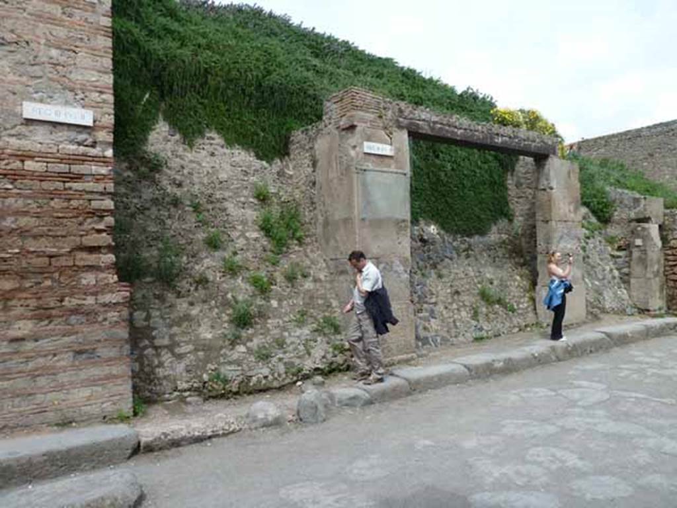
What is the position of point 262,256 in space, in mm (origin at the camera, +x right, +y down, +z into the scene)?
(-1021, 40, 6902)

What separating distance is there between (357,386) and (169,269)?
2.52 meters

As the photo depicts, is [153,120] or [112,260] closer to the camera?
[112,260]

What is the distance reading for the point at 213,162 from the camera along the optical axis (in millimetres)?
7473

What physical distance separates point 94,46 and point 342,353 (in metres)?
4.27

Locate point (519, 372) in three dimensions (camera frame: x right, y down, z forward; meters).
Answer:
(2.36, 1.54, 6.72)

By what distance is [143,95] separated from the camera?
7281 millimetres

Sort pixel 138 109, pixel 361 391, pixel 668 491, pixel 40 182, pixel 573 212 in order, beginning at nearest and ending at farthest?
pixel 668 491
pixel 40 182
pixel 361 391
pixel 138 109
pixel 573 212

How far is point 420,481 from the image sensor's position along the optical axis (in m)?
3.38

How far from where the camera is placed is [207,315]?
5.89 metres

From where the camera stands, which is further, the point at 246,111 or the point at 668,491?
the point at 246,111

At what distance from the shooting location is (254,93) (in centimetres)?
841

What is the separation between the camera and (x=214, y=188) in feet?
23.6

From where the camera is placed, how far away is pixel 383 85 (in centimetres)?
1300

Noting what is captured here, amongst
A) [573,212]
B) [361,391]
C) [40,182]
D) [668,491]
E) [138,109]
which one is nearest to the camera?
[668,491]

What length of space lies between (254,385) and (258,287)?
133 cm

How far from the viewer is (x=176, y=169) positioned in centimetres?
706

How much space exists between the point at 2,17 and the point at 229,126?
12.4 ft

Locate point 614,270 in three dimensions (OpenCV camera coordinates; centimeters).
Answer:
(608, 36, 1136)

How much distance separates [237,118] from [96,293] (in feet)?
14.2

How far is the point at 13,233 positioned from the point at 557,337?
7.12 m

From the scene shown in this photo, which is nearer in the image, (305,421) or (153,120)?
(305,421)

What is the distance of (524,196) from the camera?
1103 cm
